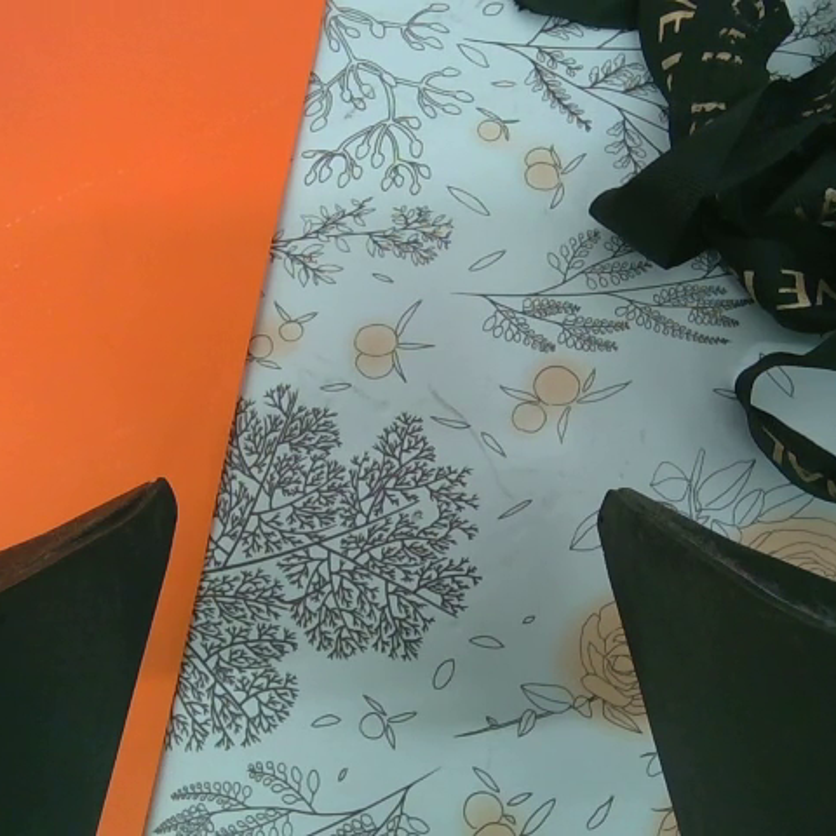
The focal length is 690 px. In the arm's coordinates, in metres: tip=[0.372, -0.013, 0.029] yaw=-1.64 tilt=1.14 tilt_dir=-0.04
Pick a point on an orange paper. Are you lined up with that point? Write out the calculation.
Orange paper: pixel (58, 173)
Spot straight below the gripper: (389, 515)
Gap right in the picture ≈ -0.095 m
Gap up in the picture ≈ 0.097 m
Picture right, in the arm's axes = (cos(yaw), sin(yaw)) = (cos(-1.64), sin(-1.64)) = (-0.069, -0.998)
Picture up, in the arm's axes = (-sin(yaw), cos(yaw)) = (0.998, -0.069)
Move = gap right * picture right + gap up * picture up = -0.095 * (-0.069, -0.998) + 0.097 * (0.998, -0.069) = (0.103, 0.088) m
New position = tip + move = (0.372, -0.013) + (0.103, 0.088) = (0.475, 0.075) m
Length of the move = sqrt(0.103^2 + 0.088^2) = 0.135 m
Lined up (within 0.02 m)? 0.135 >= 0.02, so no
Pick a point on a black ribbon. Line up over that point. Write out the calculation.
Black ribbon: pixel (831, 234)
Spot straight below the gripper: (389, 515)
Gap right in the picture ≈ 0.107 m
Gap up in the picture ≈ 0.065 m
Picture right, in the arm's axes = (cos(yaw), sin(yaw)) = (cos(-1.64), sin(-1.64)) = (-0.069, -0.998)
Picture up, in the arm's axes = (-sin(yaw), cos(yaw)) = (0.998, -0.069)
Move = gap right * picture right + gap up * picture up = 0.107 * (-0.069, -0.998) + 0.065 * (0.998, -0.069) = (0.057, -0.111) m
New position = tip + move = (0.372, -0.013) + (0.057, -0.111) = (0.429, -0.124) m
Length of the move = sqrt(0.057^2 + (-0.111)^2) = 0.125 m
Lined up before moving (within 0.02 m)? 0.125 >= 0.02, so no
